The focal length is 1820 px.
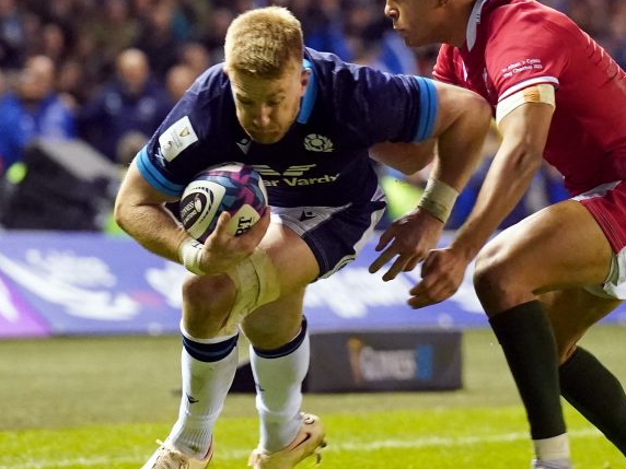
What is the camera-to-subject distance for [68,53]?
61.0 feet

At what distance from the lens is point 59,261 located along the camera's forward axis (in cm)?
1413

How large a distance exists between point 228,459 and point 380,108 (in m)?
2.41

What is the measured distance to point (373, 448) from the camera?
26.2ft

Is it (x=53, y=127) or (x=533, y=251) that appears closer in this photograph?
(x=533, y=251)

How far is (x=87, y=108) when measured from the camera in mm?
17385

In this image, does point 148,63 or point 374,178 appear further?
point 148,63

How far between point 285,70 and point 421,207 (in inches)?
26.0

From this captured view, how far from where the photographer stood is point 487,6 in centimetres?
579

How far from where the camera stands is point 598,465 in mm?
7576

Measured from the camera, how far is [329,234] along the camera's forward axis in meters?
6.10

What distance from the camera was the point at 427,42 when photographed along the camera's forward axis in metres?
5.79

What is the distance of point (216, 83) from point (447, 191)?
0.80 metres

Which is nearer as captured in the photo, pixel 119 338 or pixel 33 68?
pixel 119 338

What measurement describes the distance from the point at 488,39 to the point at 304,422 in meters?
1.52

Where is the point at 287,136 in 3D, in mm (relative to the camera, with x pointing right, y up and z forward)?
(-80, 308, 5713)

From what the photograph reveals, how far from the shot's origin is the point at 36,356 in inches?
486

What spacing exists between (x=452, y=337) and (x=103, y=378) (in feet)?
6.95

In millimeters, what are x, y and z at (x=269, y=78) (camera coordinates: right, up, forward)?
(-126, 457, 5339)

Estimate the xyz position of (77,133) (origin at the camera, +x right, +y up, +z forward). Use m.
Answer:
(-2.22, 0.95, 17.30)

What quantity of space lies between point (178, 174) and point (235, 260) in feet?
1.15

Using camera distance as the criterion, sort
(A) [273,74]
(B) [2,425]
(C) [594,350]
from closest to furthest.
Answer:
1. (A) [273,74]
2. (B) [2,425]
3. (C) [594,350]

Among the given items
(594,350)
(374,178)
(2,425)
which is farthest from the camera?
(594,350)
